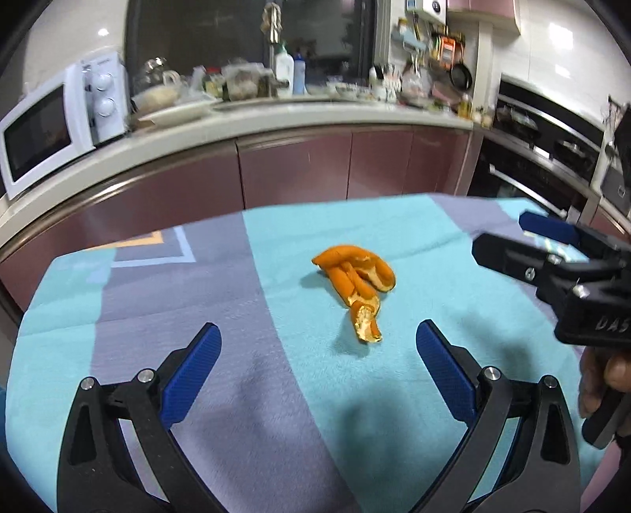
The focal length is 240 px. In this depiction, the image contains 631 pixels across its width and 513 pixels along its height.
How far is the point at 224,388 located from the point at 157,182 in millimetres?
417

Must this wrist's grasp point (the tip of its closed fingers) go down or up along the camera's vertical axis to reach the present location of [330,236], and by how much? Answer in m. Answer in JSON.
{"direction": "up", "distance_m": 0.056}

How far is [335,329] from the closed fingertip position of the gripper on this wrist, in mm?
54

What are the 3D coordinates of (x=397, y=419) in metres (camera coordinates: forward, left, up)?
(0.124, -0.052, -0.105)

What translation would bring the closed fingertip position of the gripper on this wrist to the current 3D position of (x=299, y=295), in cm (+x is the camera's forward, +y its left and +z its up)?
(7.0, 1.3, 0.1)

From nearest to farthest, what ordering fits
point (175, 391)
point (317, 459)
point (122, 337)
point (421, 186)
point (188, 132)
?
point (175, 391) < point (317, 459) < point (122, 337) < point (188, 132) < point (421, 186)

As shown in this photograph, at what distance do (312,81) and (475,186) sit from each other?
3.964ft

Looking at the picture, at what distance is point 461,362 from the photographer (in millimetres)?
73

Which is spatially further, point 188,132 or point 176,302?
point 188,132

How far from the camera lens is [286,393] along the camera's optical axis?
138mm

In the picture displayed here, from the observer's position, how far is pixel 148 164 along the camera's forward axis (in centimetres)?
35.9

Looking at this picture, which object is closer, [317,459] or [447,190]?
[317,459]

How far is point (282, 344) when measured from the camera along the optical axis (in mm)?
166

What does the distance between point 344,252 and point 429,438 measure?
160 mm

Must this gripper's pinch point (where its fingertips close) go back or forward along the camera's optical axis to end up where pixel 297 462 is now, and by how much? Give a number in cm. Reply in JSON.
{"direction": "back", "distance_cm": 2.8}

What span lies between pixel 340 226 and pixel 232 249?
12.3 centimetres

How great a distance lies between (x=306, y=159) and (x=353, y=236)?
1.251ft

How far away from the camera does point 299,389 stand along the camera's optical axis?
0.141m

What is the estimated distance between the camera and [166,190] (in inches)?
15.89

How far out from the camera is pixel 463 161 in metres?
1.301

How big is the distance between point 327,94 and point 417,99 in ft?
1.559

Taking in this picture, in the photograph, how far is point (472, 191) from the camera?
54.22 inches

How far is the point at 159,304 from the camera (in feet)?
0.598

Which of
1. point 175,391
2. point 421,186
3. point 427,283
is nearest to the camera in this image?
point 175,391

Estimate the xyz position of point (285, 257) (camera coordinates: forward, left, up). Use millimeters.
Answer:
(234, 29, -2)

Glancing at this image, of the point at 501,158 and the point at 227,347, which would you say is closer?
the point at 227,347

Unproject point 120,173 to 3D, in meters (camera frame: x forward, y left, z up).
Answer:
(0.327, 0.369, 0.155)
